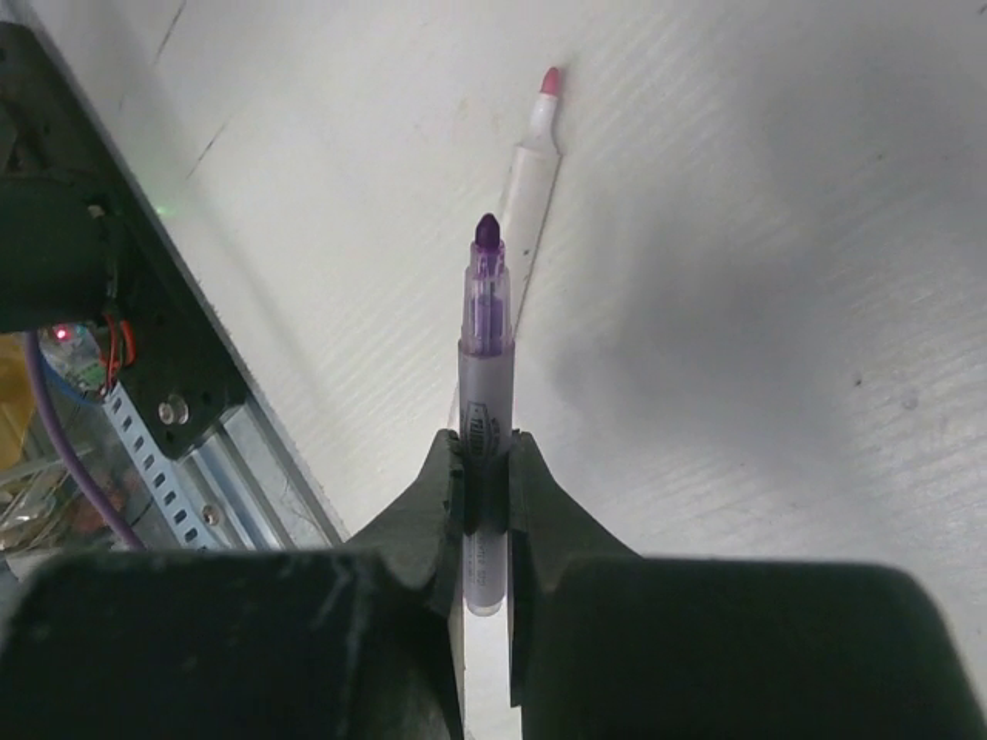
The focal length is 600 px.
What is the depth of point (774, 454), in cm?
15.1
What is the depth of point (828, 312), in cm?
13.7
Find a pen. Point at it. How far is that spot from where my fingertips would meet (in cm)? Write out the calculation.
Where the fingertips would meet: at (490, 445), depth ≈ 14.9 cm
Pen: at (485, 343), depth ≈ 12.5 cm
Forward = object depth − fingertip depth = 12.5 − 14.9 = -2.4 cm
Right of the fingertips ≈ -0.1 cm
Down from the fingertips ≈ -2.4 cm
Distance = √(forward² + right² + down²) = √((-2.4)² + (-0.1)² + (-2.4)²) = 3.4 cm
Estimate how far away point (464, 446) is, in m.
0.128
